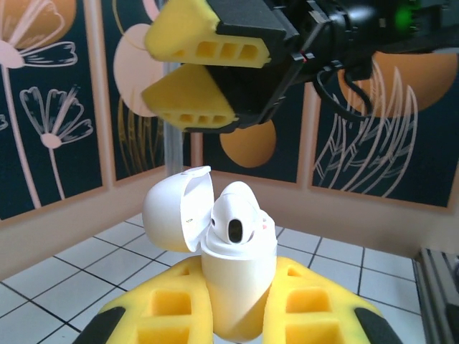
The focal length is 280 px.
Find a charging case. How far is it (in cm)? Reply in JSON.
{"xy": [236, 283], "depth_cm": 7.0}
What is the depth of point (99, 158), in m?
0.70
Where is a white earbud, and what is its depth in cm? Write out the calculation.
Pixel: (234, 217)
Endpoints: (219, 197), (253, 231)
Apparent span = √((253 - 219)² + (231 - 197)²) = 48 px
Real span ≈ 1.2 cm
Depth = focal length · real span / apparent span = 280 · 1.2 / 48 = 7.0 cm
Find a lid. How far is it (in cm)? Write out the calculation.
Pixel: (176, 214)
Endpoints: (178, 173), (178, 251)
Apparent span = 251 - 173 = 78 px
Real span ≈ 2.2 cm
Depth = focal length · real span / apparent span = 280 · 2.2 / 78 = 7.9 cm
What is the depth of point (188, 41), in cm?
13.6
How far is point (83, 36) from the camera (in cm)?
62.0
